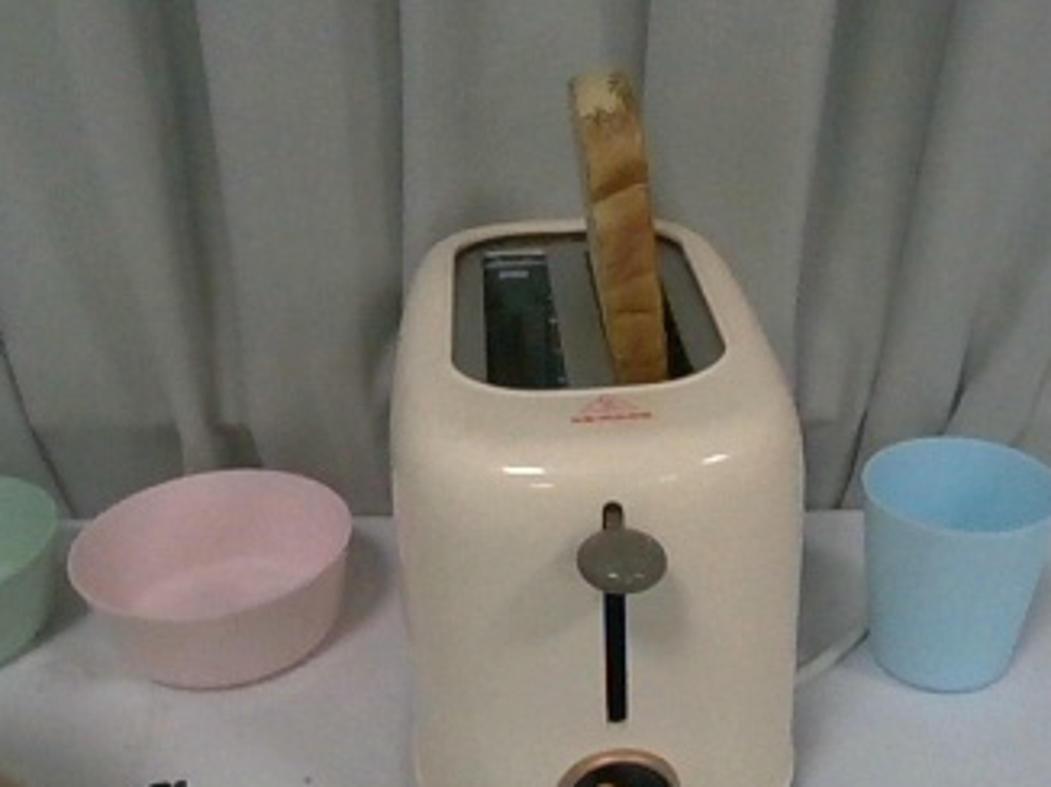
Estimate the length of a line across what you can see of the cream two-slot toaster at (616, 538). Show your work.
Physical size ≈ 12.4 cm
Edge pixels: (398, 538), (801, 538)
Size in pixels = 801 - 398 = 403 px
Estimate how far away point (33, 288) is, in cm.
56.9
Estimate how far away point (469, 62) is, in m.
0.504
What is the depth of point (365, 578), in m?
0.605
